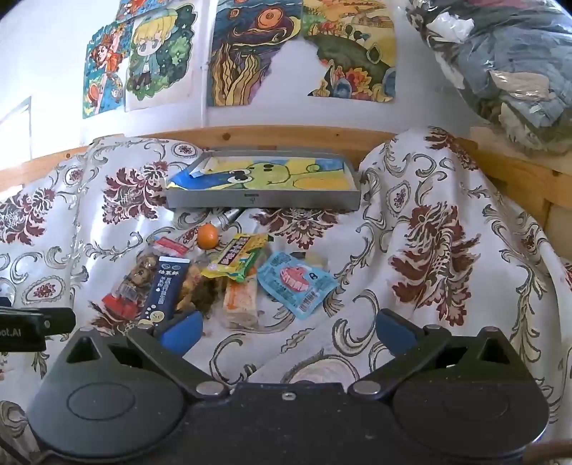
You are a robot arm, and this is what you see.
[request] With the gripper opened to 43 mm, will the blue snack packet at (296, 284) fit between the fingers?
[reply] no
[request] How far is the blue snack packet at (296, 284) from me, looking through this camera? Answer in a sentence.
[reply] From the lens, the blue snack packet at (296, 284) is about 306 mm away.
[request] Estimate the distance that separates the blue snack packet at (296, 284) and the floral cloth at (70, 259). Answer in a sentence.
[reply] The floral cloth at (70, 259) lies at a distance from the blue snack packet at (296, 284) of about 360 mm.
